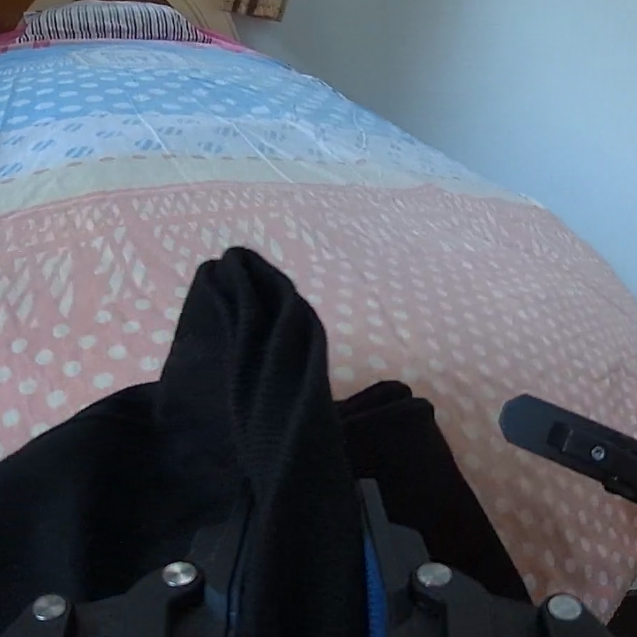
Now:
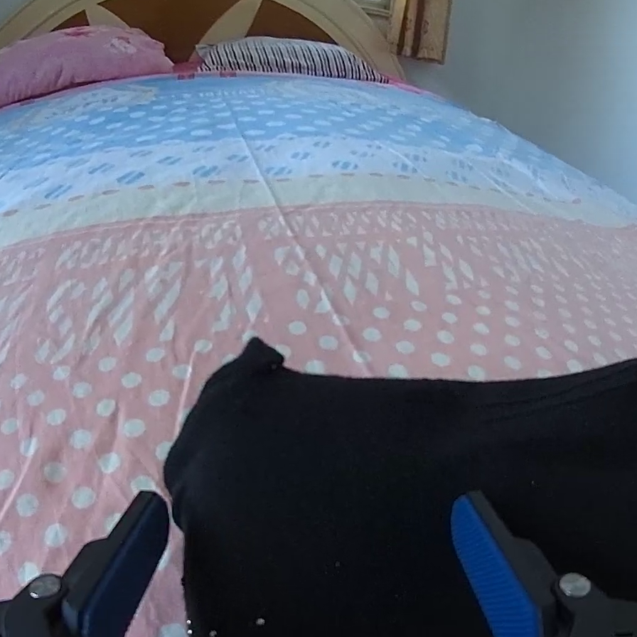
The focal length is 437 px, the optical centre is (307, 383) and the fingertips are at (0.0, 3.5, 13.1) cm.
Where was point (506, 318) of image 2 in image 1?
[155, 333]
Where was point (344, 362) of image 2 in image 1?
out of view
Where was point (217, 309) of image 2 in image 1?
out of view
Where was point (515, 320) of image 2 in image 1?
[166, 334]
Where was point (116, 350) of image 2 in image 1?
out of view
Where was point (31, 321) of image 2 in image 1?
out of view
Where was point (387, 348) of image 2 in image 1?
[10, 390]
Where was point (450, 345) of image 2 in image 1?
[73, 378]
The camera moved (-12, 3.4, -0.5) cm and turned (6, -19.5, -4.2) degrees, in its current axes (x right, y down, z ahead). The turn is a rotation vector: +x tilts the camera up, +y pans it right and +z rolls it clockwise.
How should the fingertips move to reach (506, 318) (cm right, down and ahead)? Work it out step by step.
Match in image 1: (155, 333)
Lens distortion: too large to triangulate
Depth by eye ≈ 24.2 cm
Right of the camera ≈ 12.0 cm
Down from the camera ≈ -3.9 cm
From the fingertips = (right, down, depth) - fingertips = (12.0, -3.9, 24.2) - (0.0, 3.5, 13.1) = (12.0, -7.4, 11.1) cm
Is that point where the fingertips would close? no
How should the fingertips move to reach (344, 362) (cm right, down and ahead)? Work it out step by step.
Match in image 1: out of view, so can't triangulate
Depth by eye ≈ 21.3 cm
Right of the camera = (x - centre x) · depth / focal length = (344 - 307) · 21.3 / 437 = 1.8 cm
Down from the camera = (y - centre y) · depth / focal length = (362 - 383) · 21.3 / 437 = -1.0 cm
From the fingertips = (right, down, depth) - fingertips = (1.8, -1.0, 21.3) - (0.0, 3.5, 13.1) = (1.8, -4.5, 8.2) cm
Is that point where the fingertips would close? no
